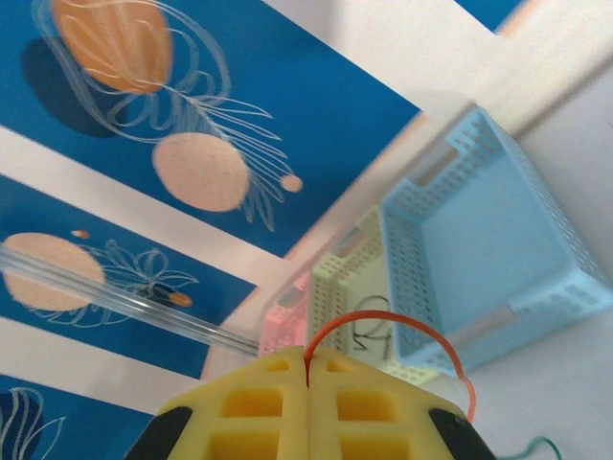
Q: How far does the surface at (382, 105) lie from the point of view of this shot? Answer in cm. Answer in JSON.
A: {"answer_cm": 54.0}
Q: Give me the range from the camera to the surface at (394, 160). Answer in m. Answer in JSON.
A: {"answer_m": 0.603}
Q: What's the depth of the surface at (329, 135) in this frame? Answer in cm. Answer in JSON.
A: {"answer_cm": 58.4}
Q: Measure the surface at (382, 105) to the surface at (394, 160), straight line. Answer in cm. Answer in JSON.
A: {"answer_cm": 9.7}
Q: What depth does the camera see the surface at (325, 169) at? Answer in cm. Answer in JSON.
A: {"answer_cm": 62.9}
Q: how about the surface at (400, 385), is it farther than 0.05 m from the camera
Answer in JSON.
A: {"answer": true}
